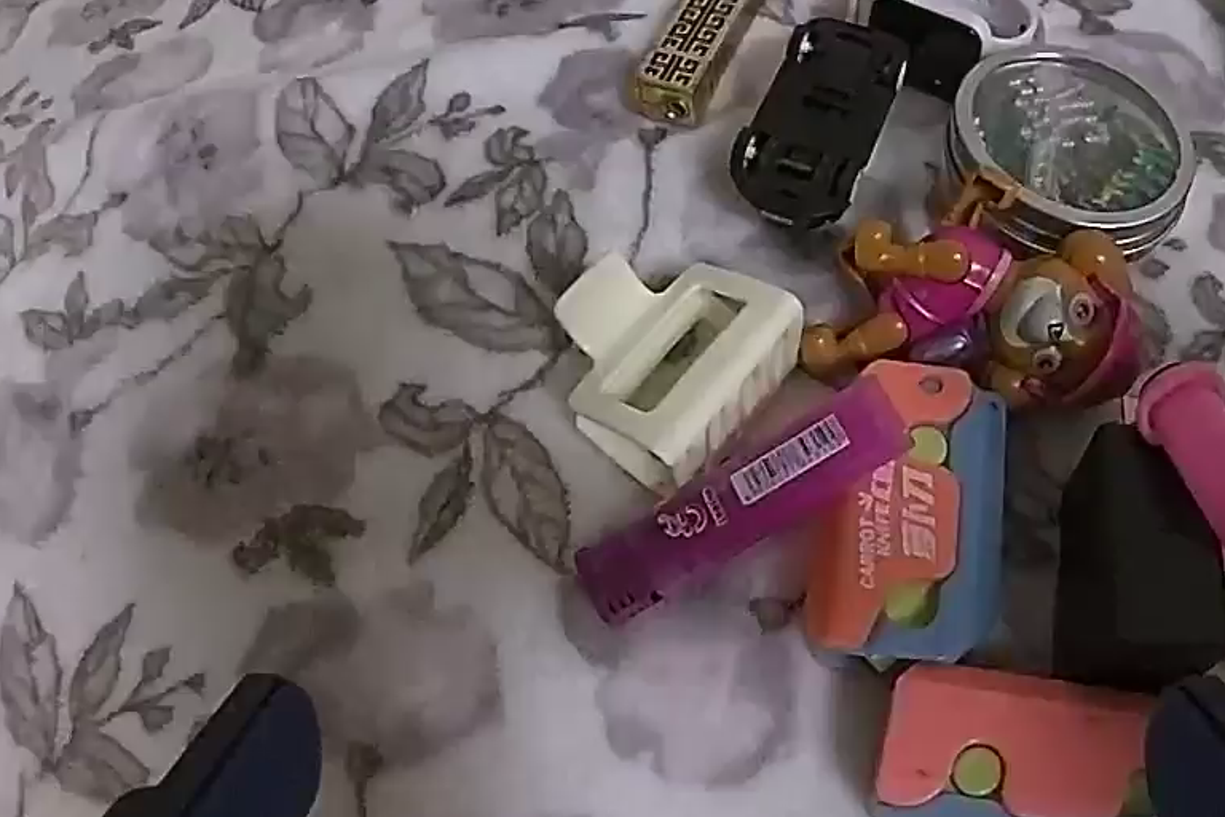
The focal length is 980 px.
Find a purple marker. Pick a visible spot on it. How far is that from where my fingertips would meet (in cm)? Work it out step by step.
Where the fingertips would meet: pixel (725, 660), depth: about 13.1 cm
Purple marker: pixel (779, 485), depth: about 20.6 cm
Forward = object depth - fingertip depth = 20.6 - 13.1 = 7.5 cm
Right of the fingertips: about 1.1 cm
Down from the fingertips: about -1.8 cm
Total distance = sqrt(forward^2 + right^2 + down^2) = sqrt(7.5^2 + 1.1^2 + (-1.8)^2) = 7.8 cm
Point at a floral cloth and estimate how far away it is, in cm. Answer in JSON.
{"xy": [96, 340], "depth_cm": 26.3}
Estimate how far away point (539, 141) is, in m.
0.290
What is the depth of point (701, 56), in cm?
28.5
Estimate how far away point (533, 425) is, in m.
0.244
